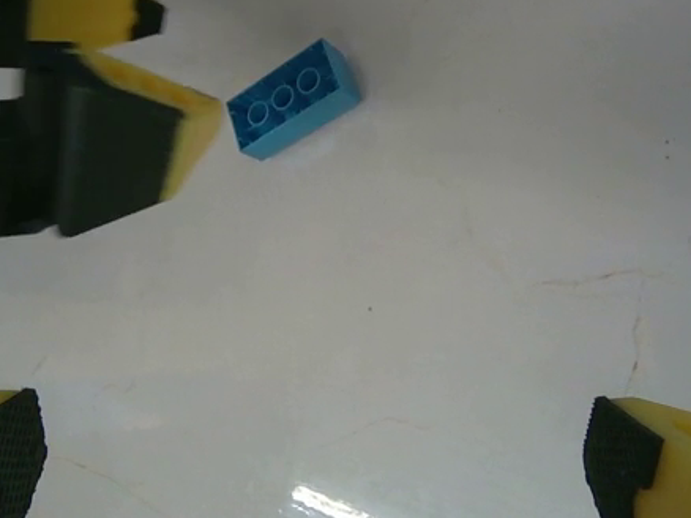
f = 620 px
[INFO] the blue brick @ x=311, y=90 along-axis offset from the fingertips: 8.8 inches
